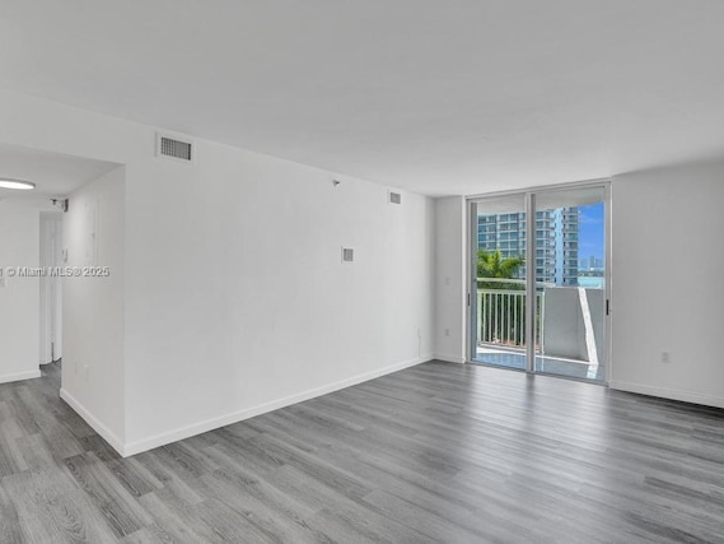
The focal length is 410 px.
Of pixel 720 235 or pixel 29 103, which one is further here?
pixel 720 235

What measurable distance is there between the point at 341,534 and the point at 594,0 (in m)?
2.73

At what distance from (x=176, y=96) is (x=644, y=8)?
8.26 ft

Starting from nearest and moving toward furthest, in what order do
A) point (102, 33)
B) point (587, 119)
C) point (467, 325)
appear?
point (102, 33), point (587, 119), point (467, 325)

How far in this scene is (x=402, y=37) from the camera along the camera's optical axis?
1971 millimetres

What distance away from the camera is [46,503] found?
7.88 feet

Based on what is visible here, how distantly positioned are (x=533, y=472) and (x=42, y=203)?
569cm

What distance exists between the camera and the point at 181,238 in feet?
11.0

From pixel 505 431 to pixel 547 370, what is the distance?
240 centimetres

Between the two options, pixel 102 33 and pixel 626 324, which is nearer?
pixel 102 33

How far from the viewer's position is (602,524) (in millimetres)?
2304

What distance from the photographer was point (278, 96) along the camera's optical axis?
2.65m

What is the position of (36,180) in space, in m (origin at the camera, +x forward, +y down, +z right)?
(3.53, -0.80, -2.84)

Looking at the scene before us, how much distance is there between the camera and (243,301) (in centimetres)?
381

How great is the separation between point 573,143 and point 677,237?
1909 mm

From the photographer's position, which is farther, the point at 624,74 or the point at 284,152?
the point at 284,152

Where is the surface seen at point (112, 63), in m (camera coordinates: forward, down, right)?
(2.20, -1.13, -1.35)

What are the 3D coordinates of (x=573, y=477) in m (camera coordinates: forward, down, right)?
(2.81, 1.37, 1.41)

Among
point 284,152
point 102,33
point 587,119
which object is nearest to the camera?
point 102,33

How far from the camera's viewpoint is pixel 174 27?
73.9 inches

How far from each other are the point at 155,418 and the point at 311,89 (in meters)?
2.69

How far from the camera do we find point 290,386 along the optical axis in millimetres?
4249

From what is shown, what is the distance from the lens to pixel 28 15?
177 cm
